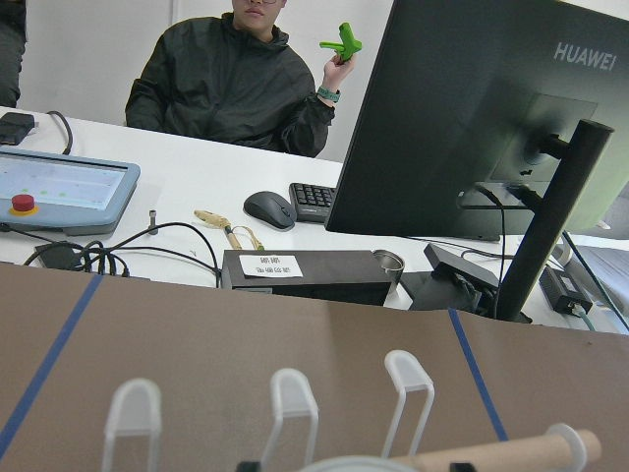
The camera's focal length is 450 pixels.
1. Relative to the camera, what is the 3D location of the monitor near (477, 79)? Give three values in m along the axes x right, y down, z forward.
0.181, -0.174, 0.510
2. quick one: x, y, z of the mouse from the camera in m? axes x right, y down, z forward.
-0.085, -0.051, 0.840
